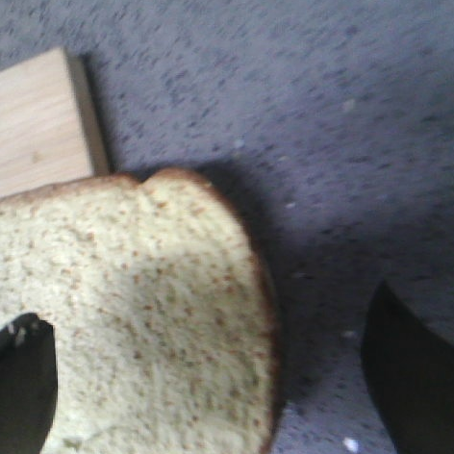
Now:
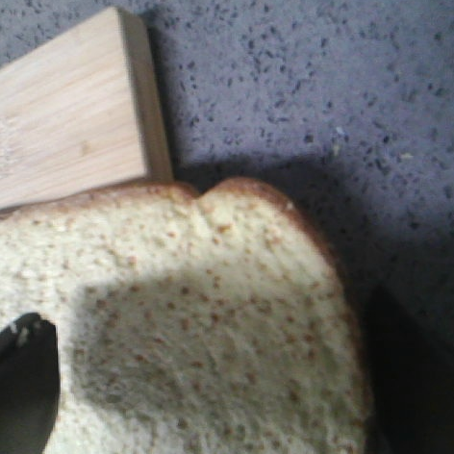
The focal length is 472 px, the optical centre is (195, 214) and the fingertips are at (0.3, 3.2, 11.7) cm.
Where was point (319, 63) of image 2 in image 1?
[219, 96]
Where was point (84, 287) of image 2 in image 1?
[48, 260]
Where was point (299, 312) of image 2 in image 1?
[219, 259]
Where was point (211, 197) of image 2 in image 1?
[151, 182]
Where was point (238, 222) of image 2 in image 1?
[172, 199]
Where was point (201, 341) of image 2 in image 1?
[149, 290]
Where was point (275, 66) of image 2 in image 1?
[188, 98]
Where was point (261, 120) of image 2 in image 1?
[179, 137]
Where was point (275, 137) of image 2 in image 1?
[191, 148]
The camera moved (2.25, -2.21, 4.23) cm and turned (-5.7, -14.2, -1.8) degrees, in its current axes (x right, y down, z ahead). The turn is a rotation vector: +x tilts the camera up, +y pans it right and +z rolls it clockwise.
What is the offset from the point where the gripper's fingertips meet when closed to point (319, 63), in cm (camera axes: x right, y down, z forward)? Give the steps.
Match in image 1: (219, 96)
Lens distortion: small
With the camera's turn undone = (219, 96) rotated by (5.7, 14.2, 1.8) degrees = (348, 40)
Parallax in x = 348 - 319 = 29 px
Pixels from centre = 348 - 195 = 153 px
Depth = (focal length * move right - pixels from centre * move ahead) / parallax = (472 * 2.25 - 153 * 4.23) / 29 = (1062 - 647.19) / 29 = 414.81 / 29 = 14.3 cm
Right of the camera = (x - centre x) * depth / focal length = (319 - 195) * 14.3 / 472 = 3.8 cm
Down from the camera = (y - centre y) * depth / focal length = (63 - 214) * 14.3 / 472 = -4.6 cm
Offset = (right, down, depth) - fingertips = (3.8, -4.6, 14.3) - (0.3, 3.2, 11.7) = (3.5, -7.8, 2.6) cm
Between the fingers? no
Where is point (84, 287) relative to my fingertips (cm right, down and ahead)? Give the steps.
Match in image 1: (48, 260)
Lens distortion: small
With the camera's turn undone = (48, 260) rotated by (5.7, 14.2, 1.8) degrees = (169, 209)
Parallax in x = 169 - 84 = 85 px
Pixels from centre = 169 - 195 = -26 px
Depth = (focal length * move right - pixels from centre * move ahead) / parallax = (472 * 2.25 - (-26) * 4.23) / 85 = (1062 - (-109.98)) / 85 = 1171.98 / 85 = 13.8 cm
Right of the camera = (x - centre x) * depth / focal length = (84 - 195) * 13.8 / 472 = -3.2 cm
Down from the camera = (y - centre y) * depth / focal length = (287 - 214) * 13.8 / 472 = 2.1 cm
Offset = (right, down, depth) - fingertips = (-3.2, 2.1, 13.8) - (0.3, 3.2, 11.7) = (-3.5, -1.1, 2.1) cm
Between the fingers? no
